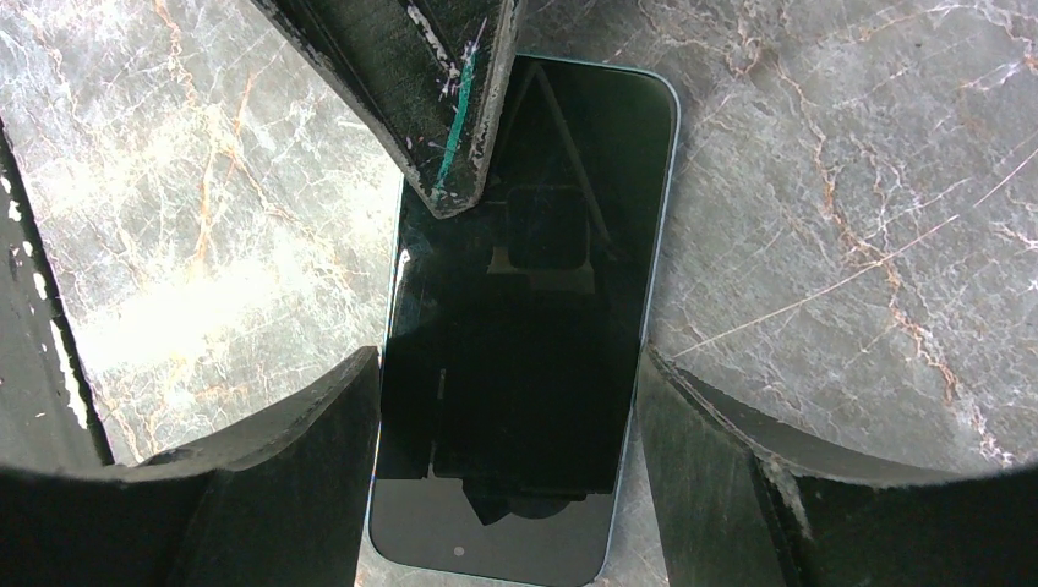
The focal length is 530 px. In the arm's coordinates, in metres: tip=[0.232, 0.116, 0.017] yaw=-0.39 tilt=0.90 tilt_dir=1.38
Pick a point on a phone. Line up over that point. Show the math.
Phone: at (524, 274)
Going straight down, the gripper lands at: (516, 351)
Gap right in the image ≈ 0.003 m
Gap up in the image ≈ 0.023 m
Image right, in the arm's axes = (cos(yaw), sin(yaw)) = (cos(-0.39), sin(-0.39)) = (0.925, -0.380)
Image up, in the arm's axes = (-sin(yaw), cos(yaw)) = (0.380, 0.925)
Move = gap right × image right + gap up × image up = 0.003 × (0.925, -0.380) + 0.023 × (0.380, 0.925) = (0.012, 0.020) m
Target = tip + move = (0.232, 0.116) + (0.012, 0.020) = (0.244, 0.136) m
Length of the move = √(0.012² + 0.020²) = 0.023 m
Lined up already (within 0.02 m)? 0.023 ≥ 0.02, so no
